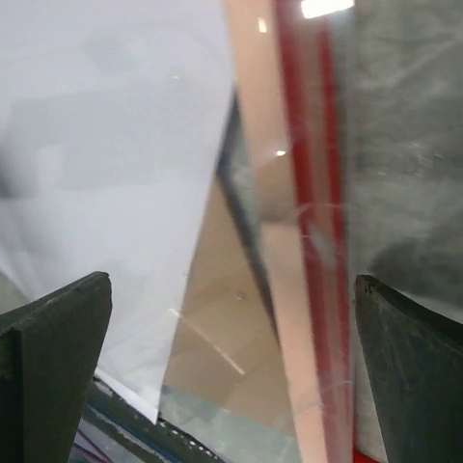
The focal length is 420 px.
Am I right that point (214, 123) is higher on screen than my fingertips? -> Yes.
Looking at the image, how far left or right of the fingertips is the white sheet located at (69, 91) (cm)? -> The side offset from the fingertips to the white sheet located at (69, 91) works out to 8.3 centimetres left.
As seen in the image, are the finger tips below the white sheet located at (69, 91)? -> Yes.
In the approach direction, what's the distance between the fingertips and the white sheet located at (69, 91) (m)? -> The white sheet located at (69, 91) lies ahead of the gripper tips, along the gripper axis, by 0.104 metres.
